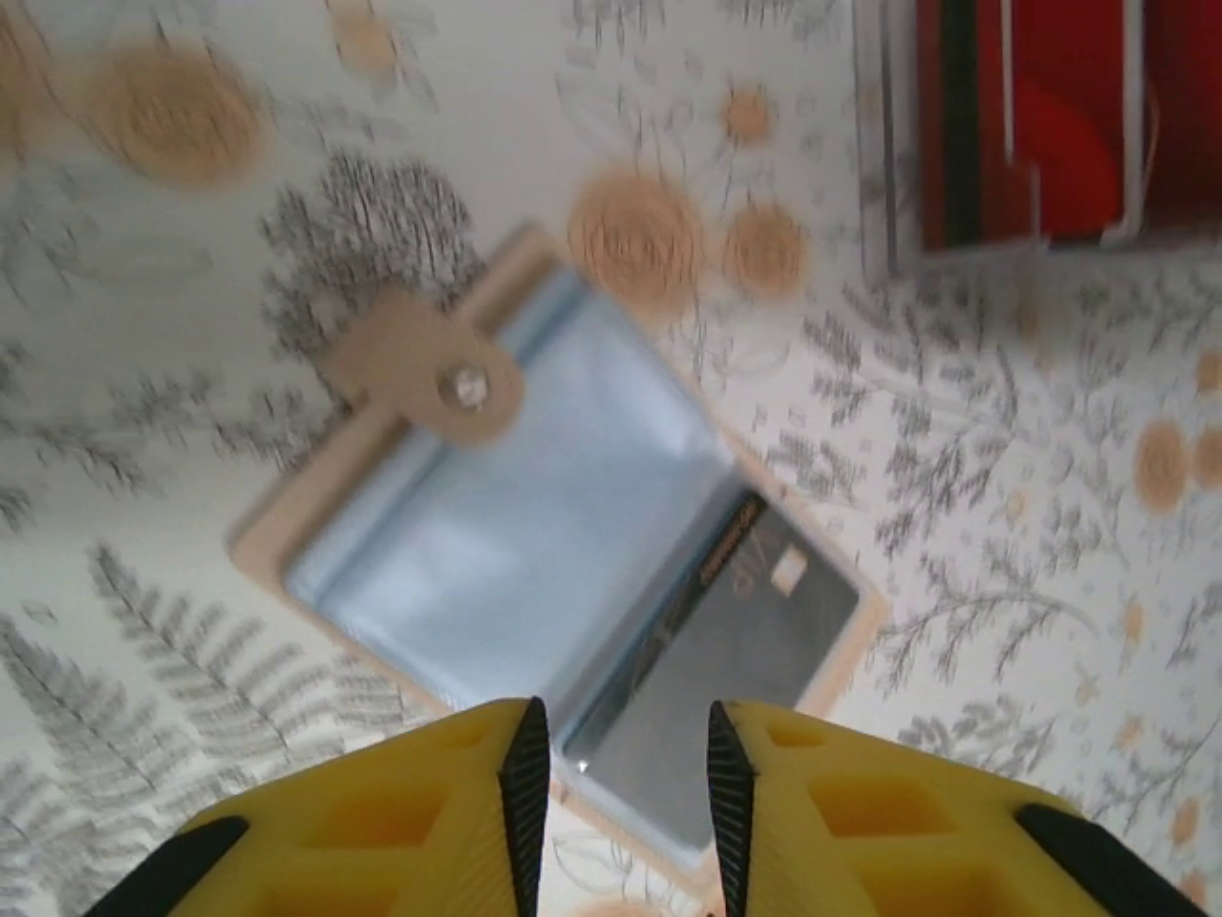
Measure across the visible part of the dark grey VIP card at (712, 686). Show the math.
Actual size ~ 8.5 cm
Edges: (629, 805), (810, 547)
Size in the image = sqrt((810 - 629)**2 + (805 - 547)**2) = 315 px
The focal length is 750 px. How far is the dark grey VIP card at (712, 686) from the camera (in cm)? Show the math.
Depth = focal length * actual size / size in the image = 750 * 8.5 / 315 = 20.2 cm
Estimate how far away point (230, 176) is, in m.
0.152
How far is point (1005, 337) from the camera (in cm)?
26.4
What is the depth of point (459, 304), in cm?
17.5
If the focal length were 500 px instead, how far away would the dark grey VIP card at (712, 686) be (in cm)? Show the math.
Depth = focal length * actual size / size in the image = 500 * 8.5 / 315 = 13.5 cm
